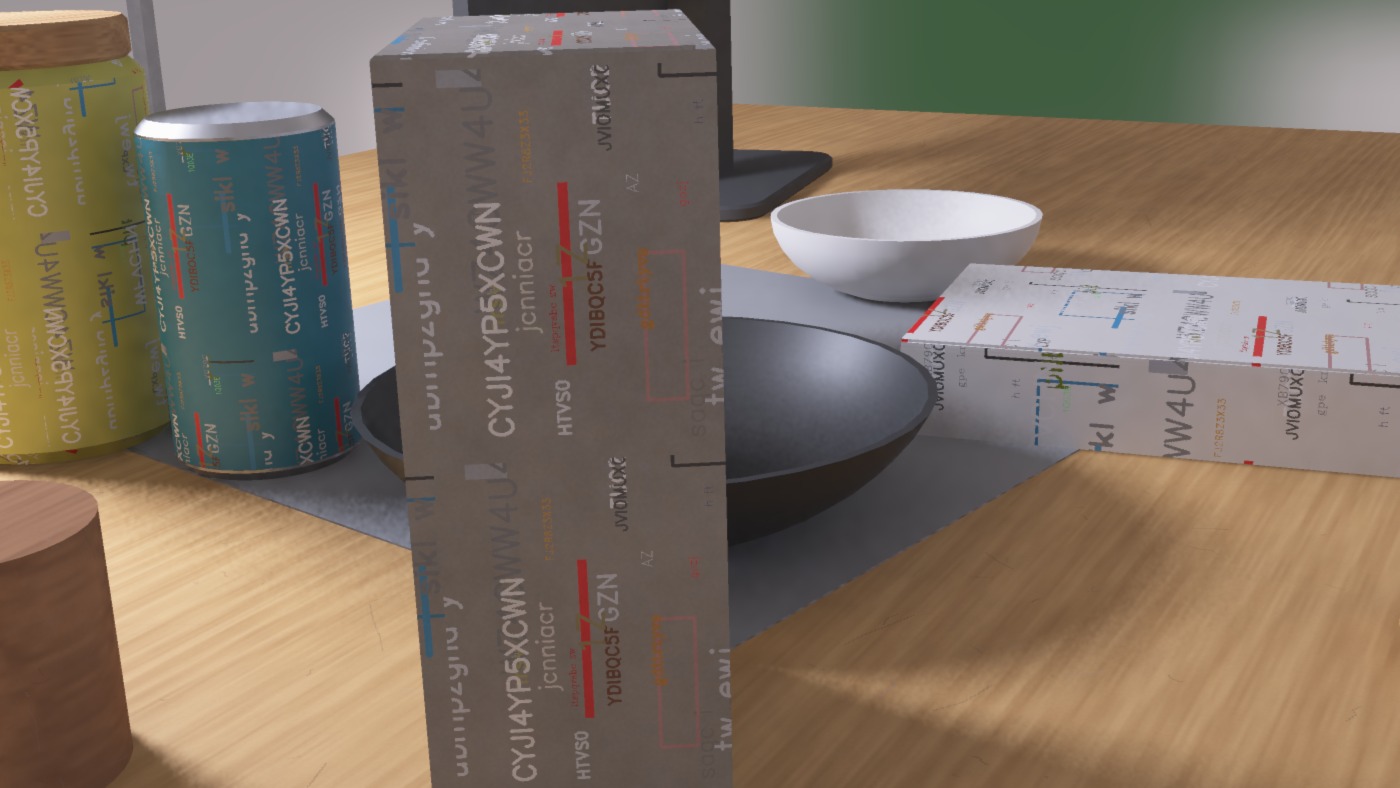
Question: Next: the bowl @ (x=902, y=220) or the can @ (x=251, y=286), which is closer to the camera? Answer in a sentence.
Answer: The can sits closer.

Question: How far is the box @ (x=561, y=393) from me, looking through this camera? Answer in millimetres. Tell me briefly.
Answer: Somewhere near 298 millimetres.

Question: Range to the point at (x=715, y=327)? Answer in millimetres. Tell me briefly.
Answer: Close to 297 millimetres.

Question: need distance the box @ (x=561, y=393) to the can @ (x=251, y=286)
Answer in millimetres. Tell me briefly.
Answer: Close to 265 millimetres.

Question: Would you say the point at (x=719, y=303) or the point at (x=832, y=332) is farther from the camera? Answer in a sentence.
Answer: My answer is the point at (x=832, y=332).

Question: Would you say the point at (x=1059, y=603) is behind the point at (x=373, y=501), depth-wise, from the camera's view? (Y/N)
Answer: N.

